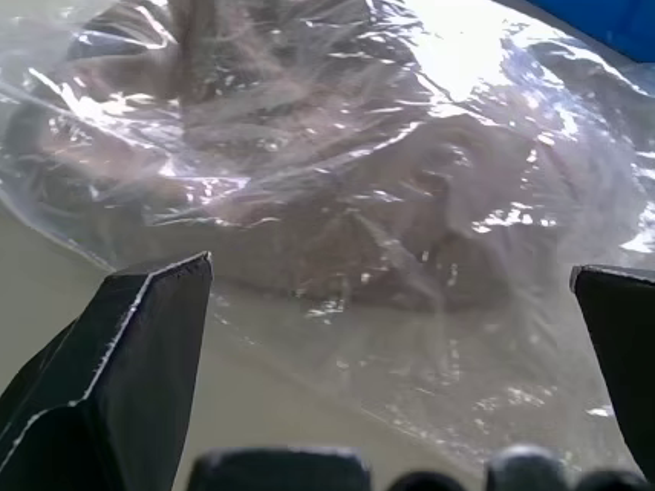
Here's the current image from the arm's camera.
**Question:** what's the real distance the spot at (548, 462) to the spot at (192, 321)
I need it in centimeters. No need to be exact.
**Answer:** 6 cm.

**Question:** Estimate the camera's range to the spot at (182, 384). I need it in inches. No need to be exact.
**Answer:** 3 in.

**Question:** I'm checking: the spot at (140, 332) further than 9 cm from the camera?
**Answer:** No.

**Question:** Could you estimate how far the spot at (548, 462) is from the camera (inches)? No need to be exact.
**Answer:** 2 in.

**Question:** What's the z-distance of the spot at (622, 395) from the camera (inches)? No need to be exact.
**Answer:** 3 in.

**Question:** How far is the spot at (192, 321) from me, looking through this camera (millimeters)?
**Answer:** 91 mm.

